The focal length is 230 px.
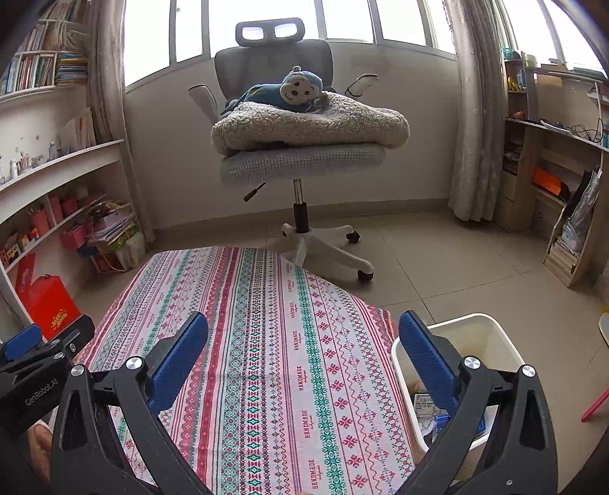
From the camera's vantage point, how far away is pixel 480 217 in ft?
3.688

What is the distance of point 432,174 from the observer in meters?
1.282

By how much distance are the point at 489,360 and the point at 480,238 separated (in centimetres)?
103.0

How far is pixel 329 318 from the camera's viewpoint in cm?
39.6

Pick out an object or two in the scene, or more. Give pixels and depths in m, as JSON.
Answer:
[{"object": "white bin", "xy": [495, 327], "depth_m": 0.304}, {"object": "patterned tablecloth", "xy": [274, 361], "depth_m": 0.327}]

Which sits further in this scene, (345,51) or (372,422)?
(345,51)

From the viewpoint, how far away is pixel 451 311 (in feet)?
2.232

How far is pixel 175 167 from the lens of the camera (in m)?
1.176

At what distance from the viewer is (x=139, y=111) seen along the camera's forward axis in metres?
0.965

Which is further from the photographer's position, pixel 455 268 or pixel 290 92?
pixel 455 268

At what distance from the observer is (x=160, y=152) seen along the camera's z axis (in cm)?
111.4

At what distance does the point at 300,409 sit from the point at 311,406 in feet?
0.051

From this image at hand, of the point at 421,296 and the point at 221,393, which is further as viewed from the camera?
the point at 421,296

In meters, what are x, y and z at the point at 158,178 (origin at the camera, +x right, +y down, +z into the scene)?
(-0.891, -0.436, 1.188)

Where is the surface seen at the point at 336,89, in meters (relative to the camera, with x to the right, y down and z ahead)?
(0.170, -0.864, 1.047)

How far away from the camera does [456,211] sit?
1.195 meters

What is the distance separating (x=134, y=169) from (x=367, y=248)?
4.603ft

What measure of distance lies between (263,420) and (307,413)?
0.059 meters
